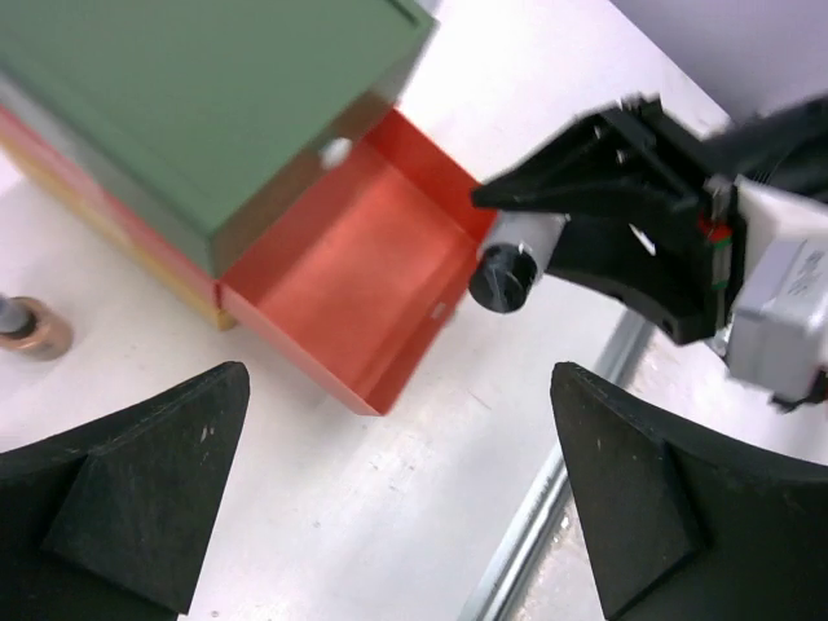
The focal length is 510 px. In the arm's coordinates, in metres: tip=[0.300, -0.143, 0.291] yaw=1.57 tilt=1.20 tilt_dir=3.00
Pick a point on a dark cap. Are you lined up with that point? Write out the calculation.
Dark cap: pixel (502, 281)
Going straight down, the gripper lands at: (297, 436)
Gap right in the picture ≈ 0.070 m
Gap up in the picture ≈ 0.059 m
Picture right, in the arm's axes = (cos(yaw), sin(yaw)) = (cos(1.57), sin(1.57)) = (0.001, 1.000)
Picture up, in the arm's axes = (-sin(yaw), cos(yaw)) = (-1.000, 0.001)
Move = gap right × picture right + gap up × picture up = 0.070 × (0.001, 1.000) + 0.059 × (-1.000, 0.001) = (-0.059, 0.070) m
Target = tip + move = (0.300, -0.143) + (-0.059, 0.070) = (0.241, -0.073) m
Length of the move = √((-0.059)² + 0.070²) = 0.092 m
Lined up (within 0.02 m)? 0.092 ≥ 0.02, so no
